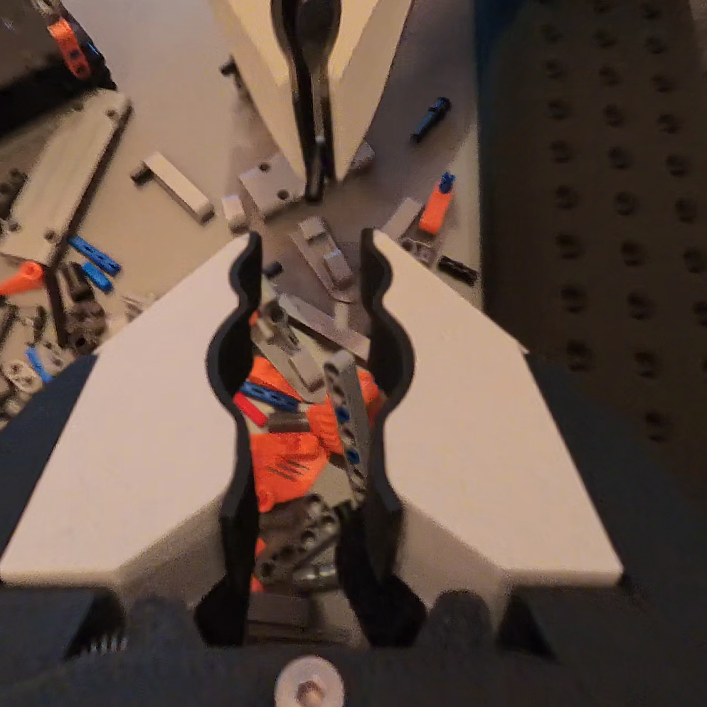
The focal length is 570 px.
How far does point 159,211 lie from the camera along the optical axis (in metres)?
0.23

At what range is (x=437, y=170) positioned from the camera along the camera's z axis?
0.25m

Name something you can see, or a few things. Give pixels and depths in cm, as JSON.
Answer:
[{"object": "black perforated mat", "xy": [614, 206], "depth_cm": 22.5}]

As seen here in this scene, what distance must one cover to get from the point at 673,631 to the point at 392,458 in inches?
1.33

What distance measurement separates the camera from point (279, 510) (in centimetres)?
20.1

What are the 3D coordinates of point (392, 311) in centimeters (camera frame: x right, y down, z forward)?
(0.6, -0.8, 10.4)

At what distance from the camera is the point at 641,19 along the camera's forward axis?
0.840 feet

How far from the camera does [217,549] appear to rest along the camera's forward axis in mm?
73

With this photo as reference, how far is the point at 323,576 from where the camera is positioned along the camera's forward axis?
7.56 inches

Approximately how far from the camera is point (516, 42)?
25.0 centimetres

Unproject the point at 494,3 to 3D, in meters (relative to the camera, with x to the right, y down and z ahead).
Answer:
(0.066, -0.167, 0.261)

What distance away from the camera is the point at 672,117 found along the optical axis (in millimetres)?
240
